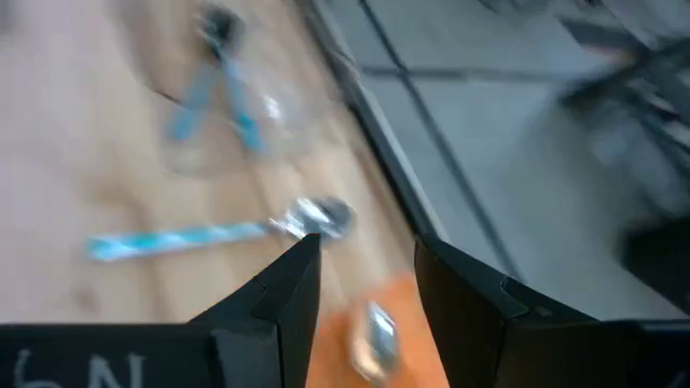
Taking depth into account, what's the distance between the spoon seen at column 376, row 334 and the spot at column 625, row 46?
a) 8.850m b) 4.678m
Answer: b) 4.678m
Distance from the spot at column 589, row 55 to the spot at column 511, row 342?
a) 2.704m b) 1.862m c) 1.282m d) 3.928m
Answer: d) 3.928m
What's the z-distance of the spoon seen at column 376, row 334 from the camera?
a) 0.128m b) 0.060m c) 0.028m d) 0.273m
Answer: d) 0.273m
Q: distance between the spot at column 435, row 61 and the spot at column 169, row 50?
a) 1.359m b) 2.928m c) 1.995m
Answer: c) 1.995m
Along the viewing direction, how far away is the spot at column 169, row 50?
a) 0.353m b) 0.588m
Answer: a) 0.353m
